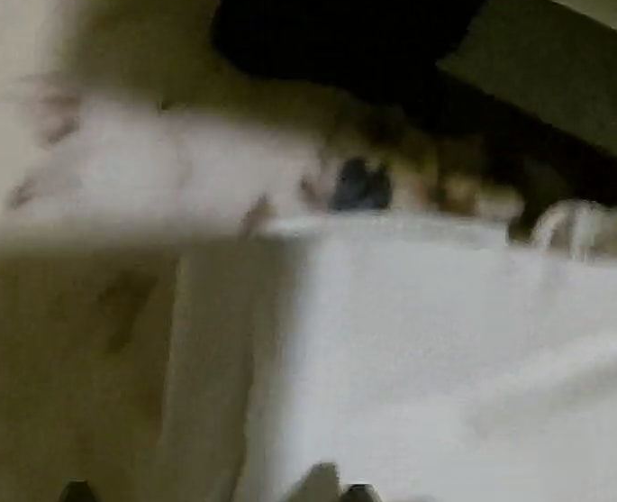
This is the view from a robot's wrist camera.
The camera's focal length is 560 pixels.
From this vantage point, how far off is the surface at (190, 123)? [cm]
Somewhere near 18.2 cm.
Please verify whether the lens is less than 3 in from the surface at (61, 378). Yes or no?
no
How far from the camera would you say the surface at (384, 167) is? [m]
About 0.179 m from the camera.
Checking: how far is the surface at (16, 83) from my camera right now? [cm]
I'd say 18.5 cm.
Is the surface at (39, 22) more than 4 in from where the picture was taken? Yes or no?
yes
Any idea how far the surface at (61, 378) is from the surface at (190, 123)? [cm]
approx 9.7 cm
